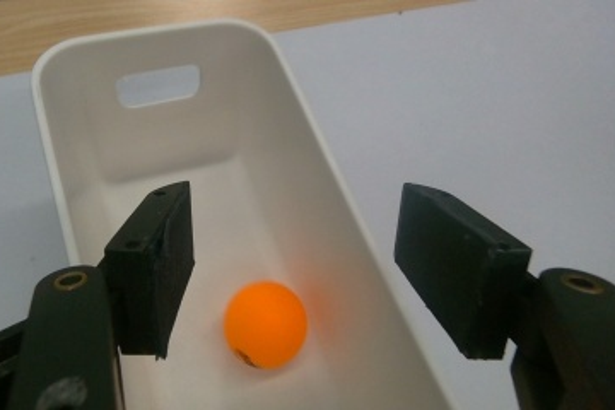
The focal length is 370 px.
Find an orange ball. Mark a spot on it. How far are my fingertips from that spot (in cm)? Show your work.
Where the fingertips would meet: pixel (291, 211), depth ≈ 11.2 cm
Orange ball: pixel (265, 325), depth ≈ 18.7 cm
Forward = object depth - fingertip depth = 18.7 - 11.2 = 7.5 cm
Right of the fingertips ≈ -0.6 cm
Down from the fingertips ≈ 5.9 cm
Distance = √(forward² + right² + down²) = √(7.5² + (-0.6)² + 5.9²) = 9.6 cm
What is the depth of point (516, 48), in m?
0.337
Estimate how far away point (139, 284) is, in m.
0.070
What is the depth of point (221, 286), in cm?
21.5
